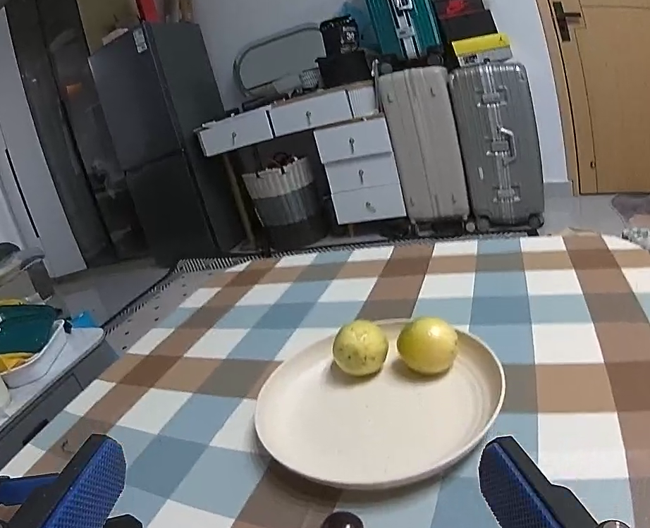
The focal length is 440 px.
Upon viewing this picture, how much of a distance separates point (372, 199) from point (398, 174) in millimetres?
213

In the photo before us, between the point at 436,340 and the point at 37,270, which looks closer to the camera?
the point at 436,340

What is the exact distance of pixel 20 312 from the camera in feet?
2.78

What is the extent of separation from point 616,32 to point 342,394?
2917 millimetres

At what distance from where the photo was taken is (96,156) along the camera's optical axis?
2.74m

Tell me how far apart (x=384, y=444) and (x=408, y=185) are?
211.2 centimetres

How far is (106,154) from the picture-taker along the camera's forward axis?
269.3 centimetres

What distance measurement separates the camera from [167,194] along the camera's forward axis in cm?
262.9

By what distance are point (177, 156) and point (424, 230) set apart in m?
1.51

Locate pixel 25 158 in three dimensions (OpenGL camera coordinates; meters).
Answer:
(-2.451, 0.970, -2.898)

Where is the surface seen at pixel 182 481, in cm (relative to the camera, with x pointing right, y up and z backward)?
(-11.5, -17.4, -30.4)

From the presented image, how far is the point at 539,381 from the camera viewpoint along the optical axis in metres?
0.32

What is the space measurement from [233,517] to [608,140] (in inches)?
115.74

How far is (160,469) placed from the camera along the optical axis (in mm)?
323

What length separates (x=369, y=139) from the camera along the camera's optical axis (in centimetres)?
224.9

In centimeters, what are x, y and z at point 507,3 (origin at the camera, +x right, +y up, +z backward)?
(111.9, 162.4, -213.3)

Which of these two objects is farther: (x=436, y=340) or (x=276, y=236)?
(x=276, y=236)

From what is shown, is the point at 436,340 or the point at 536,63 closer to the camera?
the point at 436,340

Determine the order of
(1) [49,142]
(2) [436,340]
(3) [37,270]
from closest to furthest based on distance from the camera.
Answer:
(2) [436,340] < (3) [37,270] < (1) [49,142]

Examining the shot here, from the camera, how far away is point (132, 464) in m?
0.33

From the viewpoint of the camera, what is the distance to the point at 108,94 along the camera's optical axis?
7.823 feet

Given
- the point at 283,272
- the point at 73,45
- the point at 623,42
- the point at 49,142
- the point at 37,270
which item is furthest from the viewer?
the point at 49,142

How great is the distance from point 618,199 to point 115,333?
3022mm
